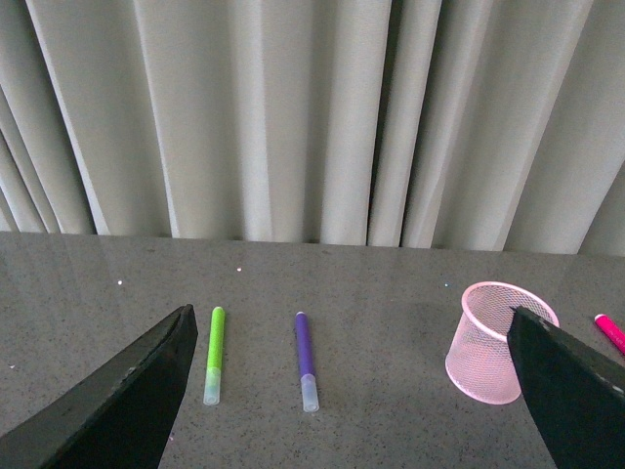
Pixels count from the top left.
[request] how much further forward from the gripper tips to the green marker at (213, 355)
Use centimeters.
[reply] 23.1 centimeters
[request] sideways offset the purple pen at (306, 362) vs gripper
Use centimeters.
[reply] 1.5 centimeters left
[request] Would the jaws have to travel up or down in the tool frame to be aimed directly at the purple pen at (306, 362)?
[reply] Down
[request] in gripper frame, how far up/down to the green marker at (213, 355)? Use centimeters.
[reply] 25.5 centimeters down
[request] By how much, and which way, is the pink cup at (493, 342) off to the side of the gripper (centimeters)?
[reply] 16.1 centimeters right
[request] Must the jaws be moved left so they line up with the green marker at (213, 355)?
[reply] Yes
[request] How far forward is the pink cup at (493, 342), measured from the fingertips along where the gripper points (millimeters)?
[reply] 189 millimeters
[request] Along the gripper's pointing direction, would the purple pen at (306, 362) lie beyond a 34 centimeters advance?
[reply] No
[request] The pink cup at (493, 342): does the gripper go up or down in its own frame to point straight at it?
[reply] Down
